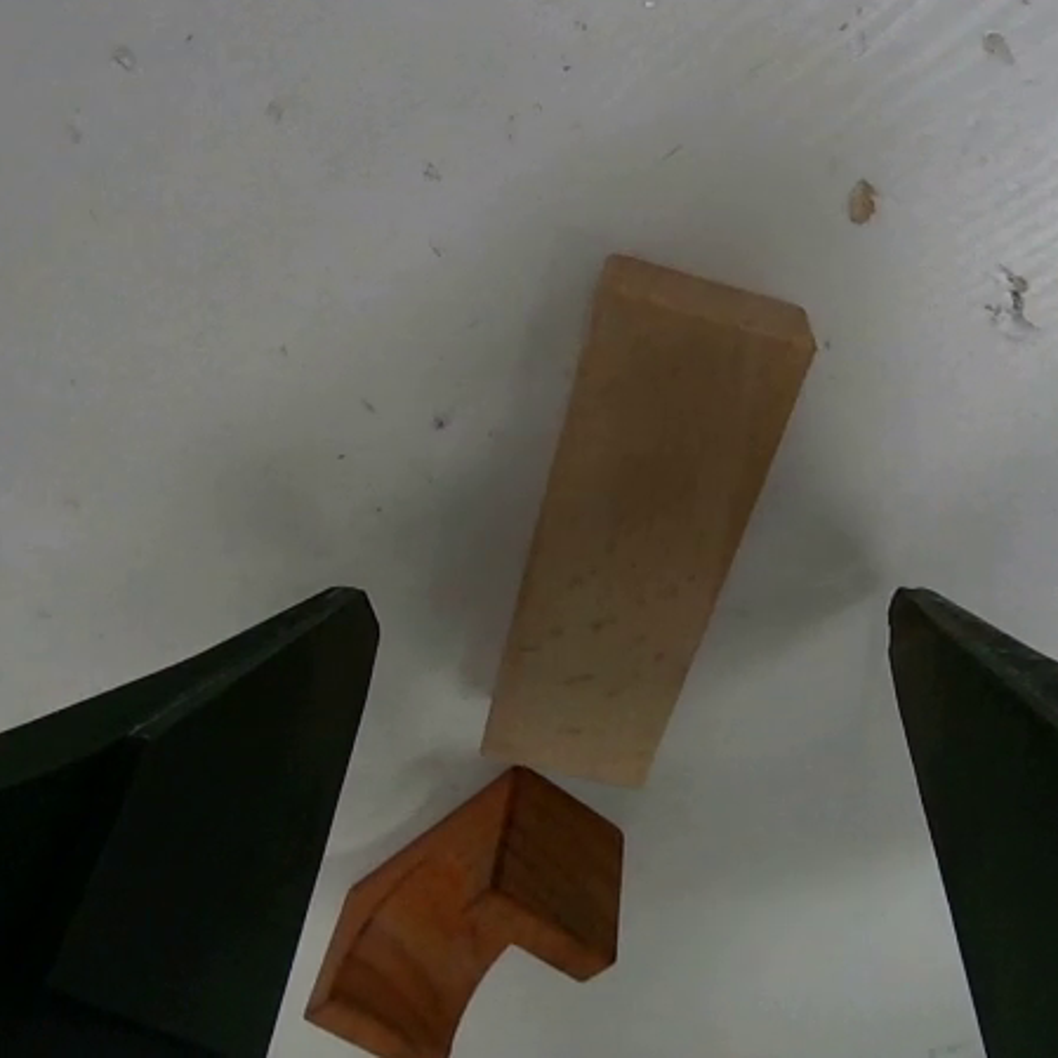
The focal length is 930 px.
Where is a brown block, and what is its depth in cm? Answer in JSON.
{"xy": [693, 364], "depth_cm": 12.1}
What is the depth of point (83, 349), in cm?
13.8
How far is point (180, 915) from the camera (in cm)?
9.1
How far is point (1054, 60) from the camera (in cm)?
11.5
